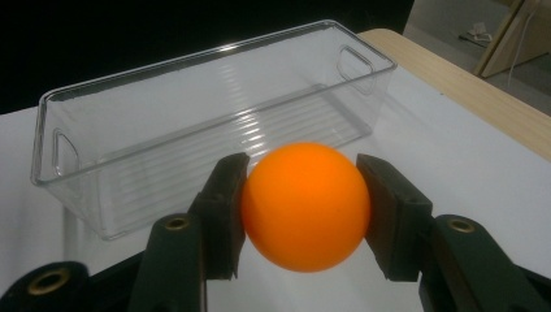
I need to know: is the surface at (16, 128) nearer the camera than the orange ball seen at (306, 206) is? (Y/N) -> N.
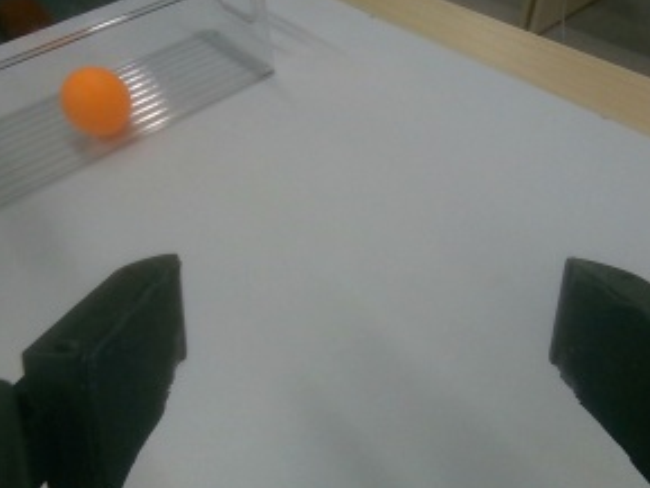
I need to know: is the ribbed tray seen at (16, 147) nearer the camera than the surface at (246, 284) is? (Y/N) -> N.
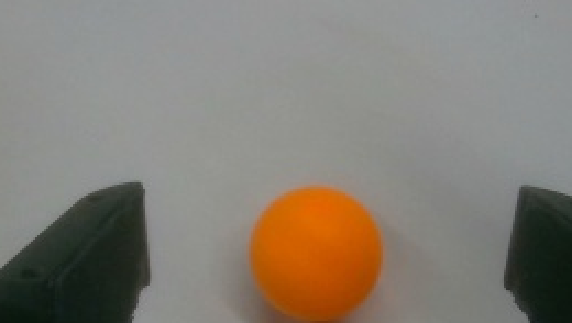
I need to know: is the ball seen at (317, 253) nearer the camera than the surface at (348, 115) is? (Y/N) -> Y.
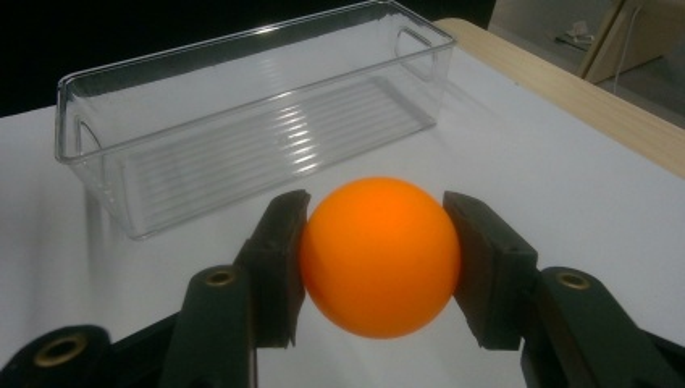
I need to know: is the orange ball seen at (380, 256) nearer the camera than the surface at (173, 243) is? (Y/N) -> Y.
